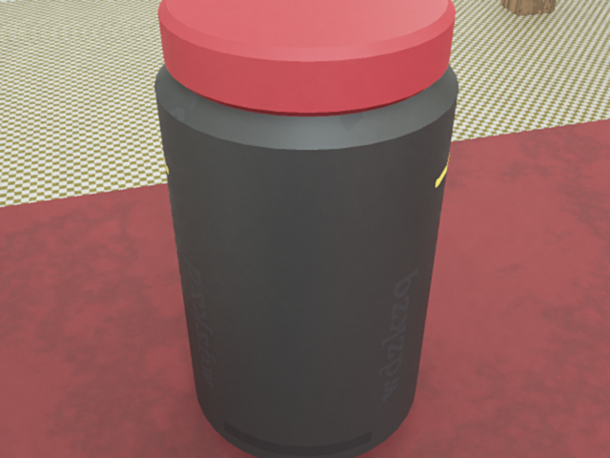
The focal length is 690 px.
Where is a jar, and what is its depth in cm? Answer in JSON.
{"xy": [306, 209], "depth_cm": 15.2}
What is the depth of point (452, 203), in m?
0.33
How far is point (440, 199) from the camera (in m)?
0.18
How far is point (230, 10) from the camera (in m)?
0.15
